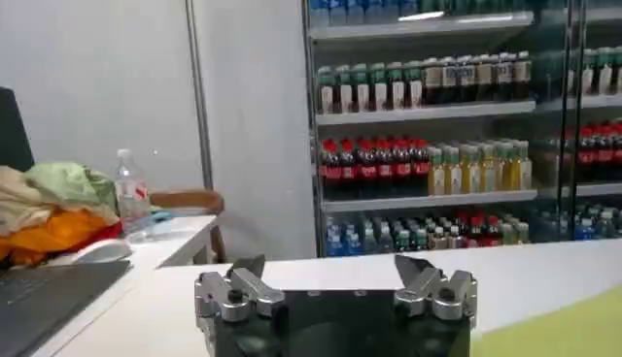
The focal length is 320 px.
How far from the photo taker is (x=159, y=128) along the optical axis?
73.89 inches

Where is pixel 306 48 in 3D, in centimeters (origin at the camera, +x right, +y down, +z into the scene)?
(-2.0, -47.7, 113.3)

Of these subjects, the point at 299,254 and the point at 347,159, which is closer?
the point at 347,159

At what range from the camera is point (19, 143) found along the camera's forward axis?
871 millimetres

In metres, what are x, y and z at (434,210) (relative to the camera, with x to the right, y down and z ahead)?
(0.588, 0.137, 1.534)

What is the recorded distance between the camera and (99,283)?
539mm

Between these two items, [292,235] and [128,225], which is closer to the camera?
[128,225]

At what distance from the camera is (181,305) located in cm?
47.3

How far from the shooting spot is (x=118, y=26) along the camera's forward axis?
179.9 centimetres

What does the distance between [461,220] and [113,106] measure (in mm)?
1979

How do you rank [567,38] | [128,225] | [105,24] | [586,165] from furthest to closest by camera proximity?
[105,24] > [586,165] > [567,38] > [128,225]

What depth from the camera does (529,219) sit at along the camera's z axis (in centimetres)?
139.9

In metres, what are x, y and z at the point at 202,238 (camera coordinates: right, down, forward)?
(-0.298, 0.152, 0.870)

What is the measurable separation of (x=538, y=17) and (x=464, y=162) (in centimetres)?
62.0

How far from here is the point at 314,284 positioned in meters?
0.507

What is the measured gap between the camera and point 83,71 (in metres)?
1.842

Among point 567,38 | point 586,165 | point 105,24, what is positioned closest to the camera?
point 567,38

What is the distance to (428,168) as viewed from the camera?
51.75 inches

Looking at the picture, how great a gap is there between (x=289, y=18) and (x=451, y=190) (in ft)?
4.089

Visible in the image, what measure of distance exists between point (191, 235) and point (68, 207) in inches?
11.33

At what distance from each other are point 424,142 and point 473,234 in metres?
0.443

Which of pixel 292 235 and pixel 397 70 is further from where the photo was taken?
pixel 292 235

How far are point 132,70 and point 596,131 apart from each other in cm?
233.7
